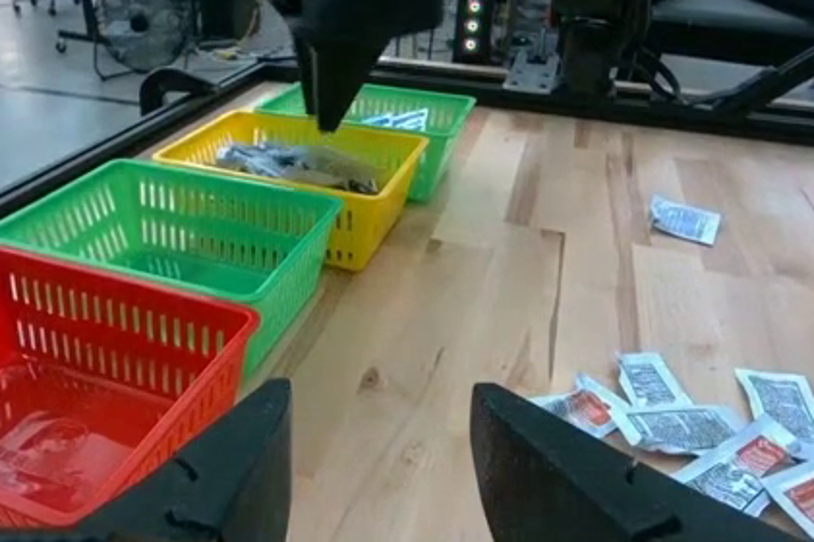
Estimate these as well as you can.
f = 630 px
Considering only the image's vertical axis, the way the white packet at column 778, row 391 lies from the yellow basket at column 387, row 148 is down.
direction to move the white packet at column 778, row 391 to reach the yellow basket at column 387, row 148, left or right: left
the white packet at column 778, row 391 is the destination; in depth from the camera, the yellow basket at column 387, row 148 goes closer
